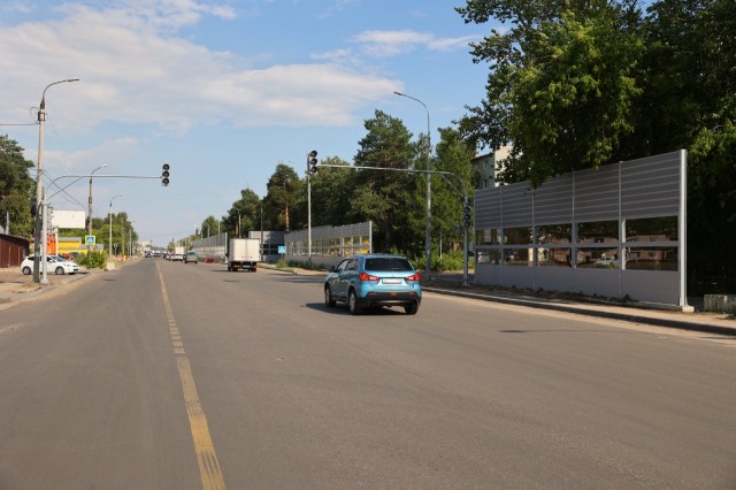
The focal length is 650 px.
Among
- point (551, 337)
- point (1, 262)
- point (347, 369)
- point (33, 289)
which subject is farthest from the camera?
point (1, 262)

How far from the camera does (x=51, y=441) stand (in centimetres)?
583

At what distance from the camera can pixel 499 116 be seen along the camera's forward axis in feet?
109

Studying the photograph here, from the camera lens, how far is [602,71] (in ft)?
70.1

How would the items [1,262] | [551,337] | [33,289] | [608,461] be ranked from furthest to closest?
1. [1,262]
2. [33,289]
3. [551,337]
4. [608,461]

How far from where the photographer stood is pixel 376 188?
75.2 metres

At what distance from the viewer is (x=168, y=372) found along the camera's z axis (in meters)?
9.18

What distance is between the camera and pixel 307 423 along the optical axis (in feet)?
21.0

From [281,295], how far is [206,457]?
68.9 feet

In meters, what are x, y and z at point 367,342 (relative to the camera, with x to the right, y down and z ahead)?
(-0.01, 1.85, 12.32)

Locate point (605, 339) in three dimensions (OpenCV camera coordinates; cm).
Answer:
(481, 192, 1312)

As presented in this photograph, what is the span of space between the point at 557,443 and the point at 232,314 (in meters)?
13.3

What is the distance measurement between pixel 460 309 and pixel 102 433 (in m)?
15.1

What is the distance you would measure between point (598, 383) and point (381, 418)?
134 inches

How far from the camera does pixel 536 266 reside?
26.9m

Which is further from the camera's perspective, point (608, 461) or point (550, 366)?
point (550, 366)

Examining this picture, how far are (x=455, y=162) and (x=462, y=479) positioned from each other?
209 ft

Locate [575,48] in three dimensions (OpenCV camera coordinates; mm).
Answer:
(6793, -6417, 21188)

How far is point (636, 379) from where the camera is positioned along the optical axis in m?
8.79

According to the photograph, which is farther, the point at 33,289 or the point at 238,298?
the point at 33,289

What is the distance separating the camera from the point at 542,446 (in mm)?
5641

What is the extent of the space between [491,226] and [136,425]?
2618cm

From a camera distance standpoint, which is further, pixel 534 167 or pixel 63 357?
pixel 534 167
